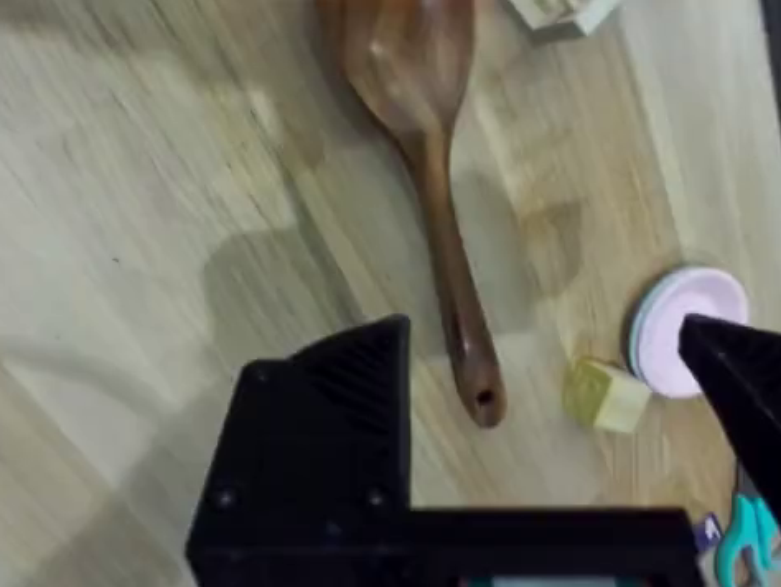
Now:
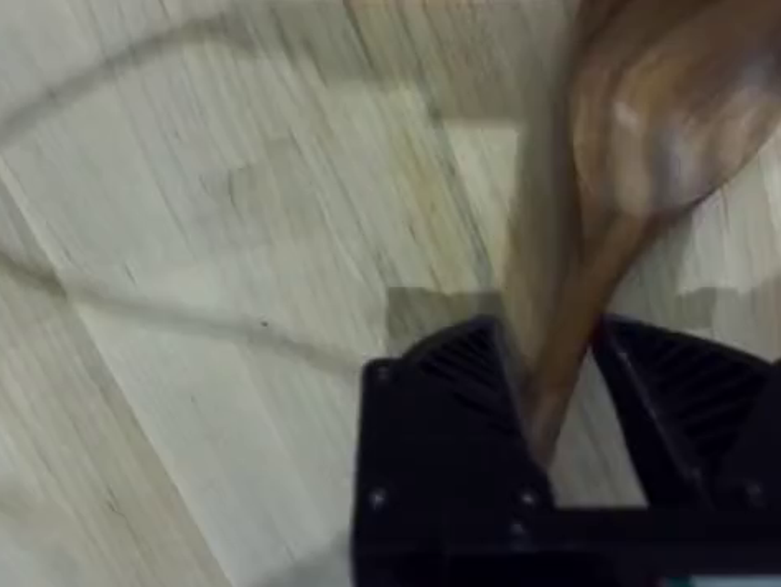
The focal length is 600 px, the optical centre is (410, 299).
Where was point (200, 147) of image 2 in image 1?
[29, 112]
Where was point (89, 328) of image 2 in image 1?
out of view
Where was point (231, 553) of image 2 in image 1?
[118, 468]
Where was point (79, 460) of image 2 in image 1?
out of view
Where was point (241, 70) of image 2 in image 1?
[58, 43]
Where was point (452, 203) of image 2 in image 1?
[258, 140]
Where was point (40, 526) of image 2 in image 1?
out of view
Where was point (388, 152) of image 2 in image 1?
[199, 104]
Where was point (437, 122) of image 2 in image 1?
[235, 77]
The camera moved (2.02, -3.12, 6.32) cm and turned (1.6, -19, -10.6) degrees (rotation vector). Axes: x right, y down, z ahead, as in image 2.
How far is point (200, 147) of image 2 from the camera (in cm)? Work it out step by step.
Match in image 1: (29, 112)
Lens distortion: small
Without the rotation = (29, 112) rotated by (-1.6, 19, 10.6) degrees = (300, 111)
Disparity in x = 300 − 200 = 100 px
Pixels from centre = 300 − 410 = -110 px
Depth = (focal length × move right − pixels from centre × move ahead) ÷ disparity = (600 × 2.02 − (-110) × 6.32) ÷ 100 = (1212 − (-695.2)) ÷ 100 = 1907.2 ÷ 100 = 19.1 cm
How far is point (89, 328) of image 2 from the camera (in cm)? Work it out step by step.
Match in image 1: out of view, so can't triangulate
Estimated depth ≈ 20.5 cm
